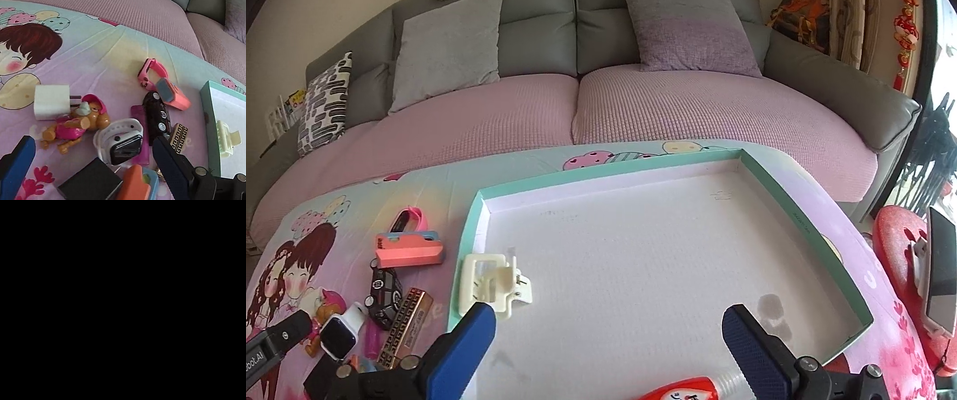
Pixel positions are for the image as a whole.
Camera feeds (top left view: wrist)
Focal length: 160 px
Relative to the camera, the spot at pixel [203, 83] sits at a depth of 0.314 m.
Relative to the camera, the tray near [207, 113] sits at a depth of 0.248 m.
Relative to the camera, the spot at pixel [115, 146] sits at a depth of 0.148 m.
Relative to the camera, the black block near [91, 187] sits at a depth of 0.131 m.
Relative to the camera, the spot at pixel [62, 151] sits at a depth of 0.144 m.
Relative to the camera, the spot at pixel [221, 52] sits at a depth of 0.483 m.
